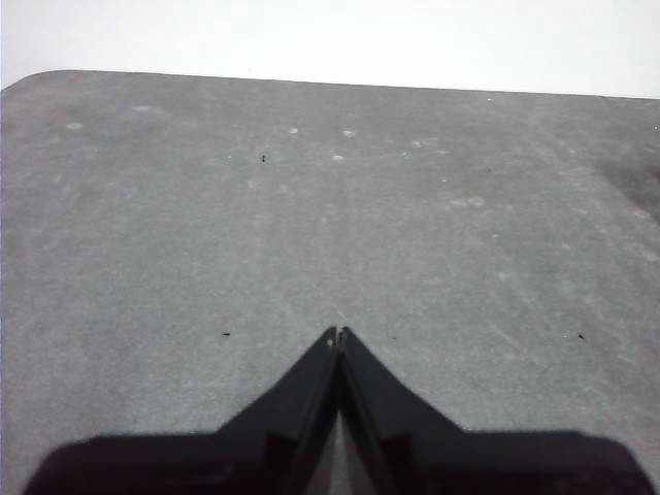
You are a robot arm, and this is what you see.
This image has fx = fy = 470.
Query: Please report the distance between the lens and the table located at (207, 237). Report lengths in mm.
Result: 351 millimeters
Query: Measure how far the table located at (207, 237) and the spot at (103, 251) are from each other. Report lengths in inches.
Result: 2.8 inches
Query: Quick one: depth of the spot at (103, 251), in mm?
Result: 328 millimeters
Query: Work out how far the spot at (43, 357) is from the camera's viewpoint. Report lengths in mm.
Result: 249 millimeters
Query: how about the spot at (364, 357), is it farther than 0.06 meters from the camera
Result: yes
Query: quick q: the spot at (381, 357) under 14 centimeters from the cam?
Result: no
